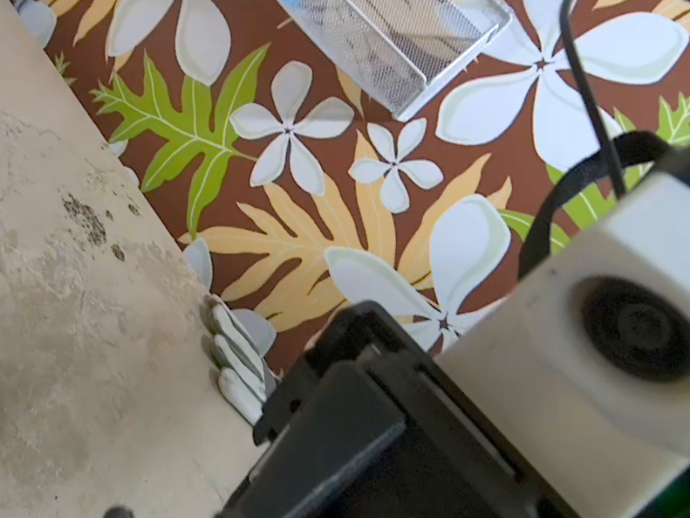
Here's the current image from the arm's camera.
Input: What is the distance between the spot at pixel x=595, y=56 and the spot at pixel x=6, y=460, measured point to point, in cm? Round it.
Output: approximately 64 centimeters
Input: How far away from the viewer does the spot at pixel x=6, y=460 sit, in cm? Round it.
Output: approximately 30 centimeters
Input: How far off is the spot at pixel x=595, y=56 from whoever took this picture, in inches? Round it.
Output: approximately 27 inches
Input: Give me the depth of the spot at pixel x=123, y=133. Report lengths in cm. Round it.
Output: approximately 74 centimeters
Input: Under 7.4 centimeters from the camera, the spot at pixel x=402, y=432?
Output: no
